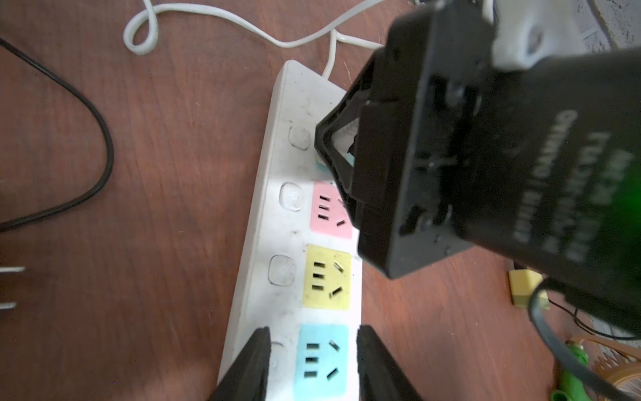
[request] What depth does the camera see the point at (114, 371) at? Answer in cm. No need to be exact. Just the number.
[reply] 10
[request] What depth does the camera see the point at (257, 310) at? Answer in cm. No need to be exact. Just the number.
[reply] 11
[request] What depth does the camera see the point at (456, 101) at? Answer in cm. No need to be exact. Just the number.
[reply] 7
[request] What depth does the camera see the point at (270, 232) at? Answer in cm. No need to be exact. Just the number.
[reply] 12
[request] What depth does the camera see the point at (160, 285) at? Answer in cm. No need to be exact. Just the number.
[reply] 12
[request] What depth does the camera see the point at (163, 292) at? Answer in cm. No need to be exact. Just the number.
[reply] 12
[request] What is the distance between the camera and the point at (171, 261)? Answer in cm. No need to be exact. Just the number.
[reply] 12
